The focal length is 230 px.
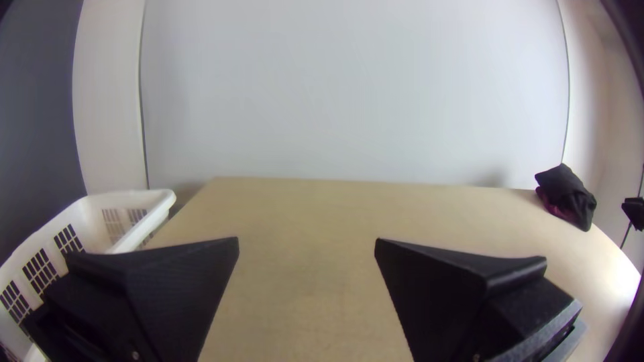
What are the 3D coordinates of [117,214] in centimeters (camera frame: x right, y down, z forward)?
(-47.7, 7.4, 43.8)

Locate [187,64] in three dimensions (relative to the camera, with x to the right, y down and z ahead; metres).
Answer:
(-0.353, -0.363, 0.557)

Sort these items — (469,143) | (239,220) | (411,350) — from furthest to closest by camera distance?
1. (469,143)
2. (239,220)
3. (411,350)

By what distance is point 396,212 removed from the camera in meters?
0.383

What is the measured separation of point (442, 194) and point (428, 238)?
7.77 inches

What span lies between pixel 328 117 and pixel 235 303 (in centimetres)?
53.2

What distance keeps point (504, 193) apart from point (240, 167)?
31.01 inches

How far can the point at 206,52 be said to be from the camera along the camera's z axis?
0.545 meters

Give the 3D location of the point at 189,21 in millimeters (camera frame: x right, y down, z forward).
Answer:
(-350, -493, 501)

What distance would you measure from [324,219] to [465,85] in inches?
24.53

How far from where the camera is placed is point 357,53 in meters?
0.540

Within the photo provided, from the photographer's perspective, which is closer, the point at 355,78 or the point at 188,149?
the point at 355,78

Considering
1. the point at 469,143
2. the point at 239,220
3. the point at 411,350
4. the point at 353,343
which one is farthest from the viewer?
the point at 469,143

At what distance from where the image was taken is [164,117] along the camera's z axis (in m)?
0.628

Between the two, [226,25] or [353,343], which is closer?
[353,343]

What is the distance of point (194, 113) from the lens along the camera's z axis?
622mm

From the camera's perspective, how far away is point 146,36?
0.510m

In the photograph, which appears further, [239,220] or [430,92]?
[430,92]

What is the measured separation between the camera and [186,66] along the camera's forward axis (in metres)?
0.560

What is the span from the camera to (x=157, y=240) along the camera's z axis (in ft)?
0.927

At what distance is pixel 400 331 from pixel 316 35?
64.6 cm

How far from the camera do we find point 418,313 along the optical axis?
2.63 inches

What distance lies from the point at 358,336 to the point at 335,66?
1.963 ft
